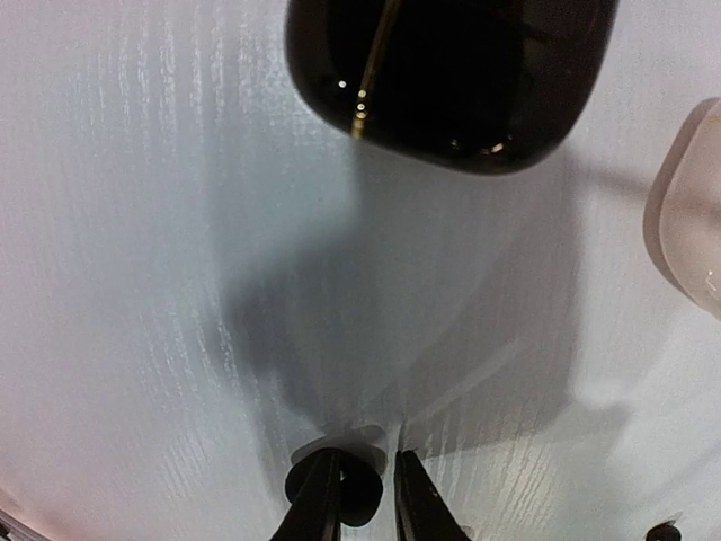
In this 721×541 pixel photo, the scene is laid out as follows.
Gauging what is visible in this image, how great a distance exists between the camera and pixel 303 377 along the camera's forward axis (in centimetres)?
8.6

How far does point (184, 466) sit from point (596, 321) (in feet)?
0.427

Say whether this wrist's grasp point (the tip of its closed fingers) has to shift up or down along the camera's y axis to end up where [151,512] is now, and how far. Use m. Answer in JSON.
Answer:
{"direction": "down", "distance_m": 0.057}

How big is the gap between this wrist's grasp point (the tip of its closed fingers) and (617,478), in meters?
0.089

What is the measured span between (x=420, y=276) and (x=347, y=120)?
36mm

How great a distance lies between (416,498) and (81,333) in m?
0.099

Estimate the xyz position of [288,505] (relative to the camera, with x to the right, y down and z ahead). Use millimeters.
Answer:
(-25, 80, 112)

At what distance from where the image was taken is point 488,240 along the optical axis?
7.0 centimetres

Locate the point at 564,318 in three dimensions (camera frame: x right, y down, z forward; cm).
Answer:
(4.4, 1.1, 7.5)

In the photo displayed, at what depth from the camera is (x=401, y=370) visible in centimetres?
8.3

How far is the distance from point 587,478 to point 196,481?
0.436 ft

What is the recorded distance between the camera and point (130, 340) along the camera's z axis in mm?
88

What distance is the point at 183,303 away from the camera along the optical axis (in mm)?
81

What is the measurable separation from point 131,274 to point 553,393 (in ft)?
0.348

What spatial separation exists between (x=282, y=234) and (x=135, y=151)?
0.037m

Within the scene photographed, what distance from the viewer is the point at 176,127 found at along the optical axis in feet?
0.215

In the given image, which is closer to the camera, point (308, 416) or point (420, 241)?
point (420, 241)

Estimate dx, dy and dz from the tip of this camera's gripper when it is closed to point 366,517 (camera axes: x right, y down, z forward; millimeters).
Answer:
(0, 19, 1)

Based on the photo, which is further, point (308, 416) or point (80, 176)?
point (308, 416)

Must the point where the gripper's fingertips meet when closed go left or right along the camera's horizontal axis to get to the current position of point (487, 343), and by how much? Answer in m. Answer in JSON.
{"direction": "right", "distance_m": 0.026}

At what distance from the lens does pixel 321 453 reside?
0.089 m

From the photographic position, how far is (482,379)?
0.083 meters

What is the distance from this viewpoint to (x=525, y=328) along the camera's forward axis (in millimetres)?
77

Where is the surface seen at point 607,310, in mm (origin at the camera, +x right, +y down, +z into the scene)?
(55, 9, 74)
